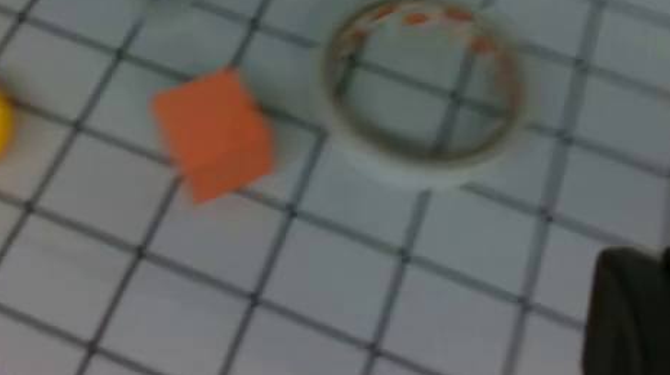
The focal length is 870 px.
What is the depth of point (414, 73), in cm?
40.1
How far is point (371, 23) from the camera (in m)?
0.407
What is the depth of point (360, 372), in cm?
32.9
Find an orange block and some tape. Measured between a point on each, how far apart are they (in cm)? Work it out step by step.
Orange block: at (216, 135), depth ≈ 33.7 cm
Tape: at (400, 164), depth ≈ 35.6 cm
Gap in the image plane ≈ 7.4 cm
Depth gap = 35.6 − 33.7 = 1.9 cm
Distance = √(gap in the image plane² + depth gap²) = √(7.4² + 1.9²) = 7.6 cm
